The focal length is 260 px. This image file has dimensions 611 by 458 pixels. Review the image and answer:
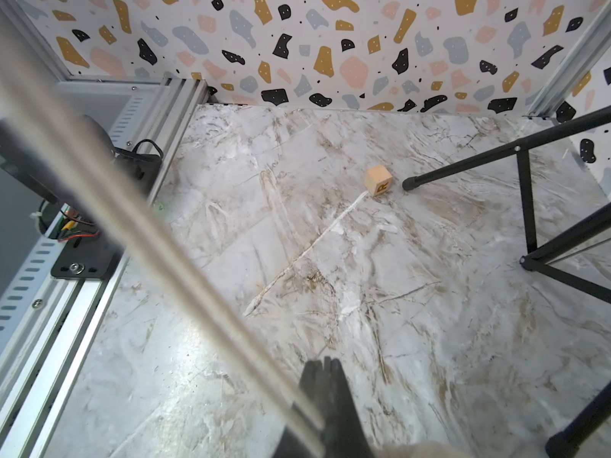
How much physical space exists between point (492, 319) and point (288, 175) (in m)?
0.337

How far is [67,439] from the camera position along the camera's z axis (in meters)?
0.266

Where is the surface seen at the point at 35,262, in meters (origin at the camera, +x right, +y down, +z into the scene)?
(-0.346, 0.040, 0.358)

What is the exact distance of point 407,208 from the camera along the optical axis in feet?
1.243

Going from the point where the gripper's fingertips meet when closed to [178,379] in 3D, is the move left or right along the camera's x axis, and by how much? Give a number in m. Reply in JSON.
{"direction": "left", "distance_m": 0.142}

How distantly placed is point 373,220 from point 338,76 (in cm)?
31.6

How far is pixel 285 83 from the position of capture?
0.543 metres

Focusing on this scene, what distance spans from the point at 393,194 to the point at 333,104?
0.281 metres

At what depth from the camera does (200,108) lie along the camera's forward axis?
0.511 m

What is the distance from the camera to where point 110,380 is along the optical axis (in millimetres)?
288

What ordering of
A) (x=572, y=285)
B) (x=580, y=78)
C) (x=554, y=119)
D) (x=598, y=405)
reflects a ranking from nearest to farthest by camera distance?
1. (x=598, y=405)
2. (x=572, y=285)
3. (x=580, y=78)
4. (x=554, y=119)

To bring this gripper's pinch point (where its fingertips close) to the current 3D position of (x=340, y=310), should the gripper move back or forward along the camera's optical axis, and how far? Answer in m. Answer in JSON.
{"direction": "forward", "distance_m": 0.216}

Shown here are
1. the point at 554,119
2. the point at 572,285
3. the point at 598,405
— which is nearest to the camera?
the point at 598,405

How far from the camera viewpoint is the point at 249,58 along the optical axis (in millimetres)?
512

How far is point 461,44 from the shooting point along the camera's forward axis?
447 mm

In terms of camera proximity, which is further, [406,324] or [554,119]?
[554,119]

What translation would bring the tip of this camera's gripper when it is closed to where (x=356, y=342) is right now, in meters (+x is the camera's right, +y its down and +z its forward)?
(0.052, 0.072, 0.198)

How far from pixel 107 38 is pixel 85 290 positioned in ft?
1.491

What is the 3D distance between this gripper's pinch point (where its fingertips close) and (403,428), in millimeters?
227

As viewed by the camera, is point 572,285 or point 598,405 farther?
point 572,285

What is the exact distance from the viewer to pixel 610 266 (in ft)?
1.052

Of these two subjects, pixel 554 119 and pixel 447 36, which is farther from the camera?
pixel 554 119

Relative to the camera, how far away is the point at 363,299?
0.316 m

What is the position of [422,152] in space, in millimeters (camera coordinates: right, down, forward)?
(206, -124, 433)

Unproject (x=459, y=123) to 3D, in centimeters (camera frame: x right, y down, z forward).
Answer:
(29.4, -18.7, 46.6)

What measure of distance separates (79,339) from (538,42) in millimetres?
808

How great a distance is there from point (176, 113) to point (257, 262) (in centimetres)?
34.0
